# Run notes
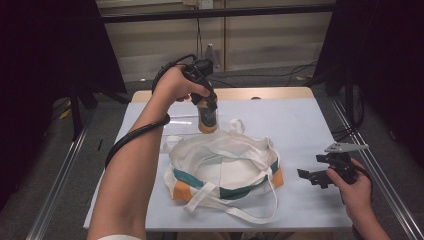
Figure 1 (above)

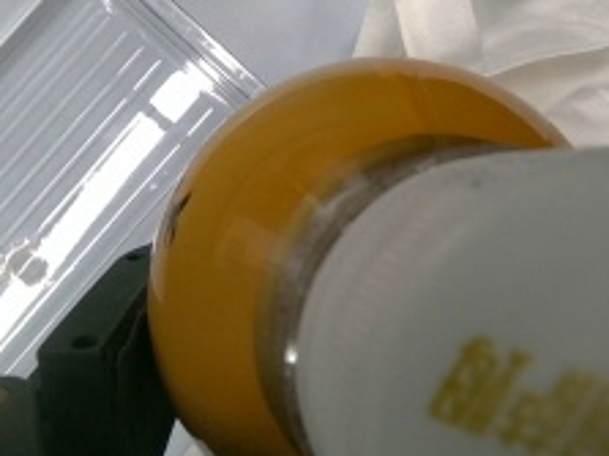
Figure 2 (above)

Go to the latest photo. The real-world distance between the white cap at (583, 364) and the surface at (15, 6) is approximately 29.9 cm.
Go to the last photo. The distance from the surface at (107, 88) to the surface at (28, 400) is 23.3 cm.
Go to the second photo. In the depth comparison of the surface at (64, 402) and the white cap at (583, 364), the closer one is the white cap at (583, 364).
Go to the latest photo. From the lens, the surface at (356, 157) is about 8.0 cm away.
